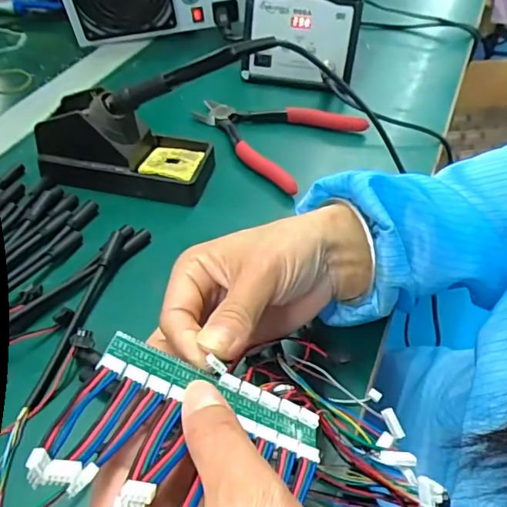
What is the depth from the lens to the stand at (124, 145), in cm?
48.6
